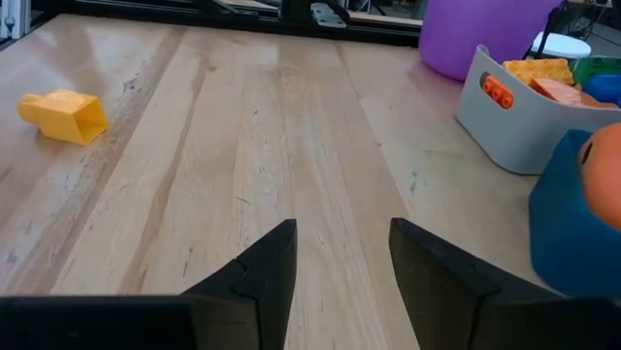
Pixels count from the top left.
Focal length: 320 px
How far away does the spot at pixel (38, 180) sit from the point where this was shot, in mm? 229
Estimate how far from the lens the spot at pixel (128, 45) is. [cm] 41.9
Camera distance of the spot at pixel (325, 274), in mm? 204
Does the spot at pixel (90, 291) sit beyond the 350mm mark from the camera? No
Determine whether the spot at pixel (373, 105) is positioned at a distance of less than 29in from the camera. Yes
